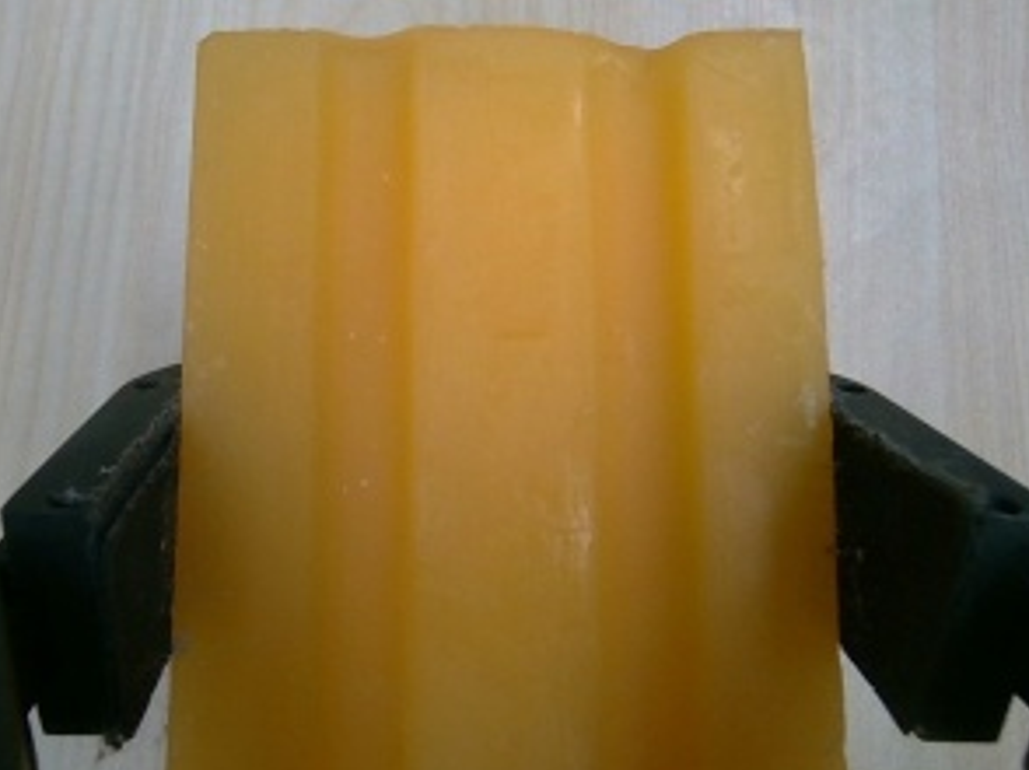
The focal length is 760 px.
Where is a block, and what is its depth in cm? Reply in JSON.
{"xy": [502, 292], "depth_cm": 7.4}
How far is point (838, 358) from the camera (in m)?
0.17
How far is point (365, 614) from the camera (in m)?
0.07
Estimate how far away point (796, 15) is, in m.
0.18
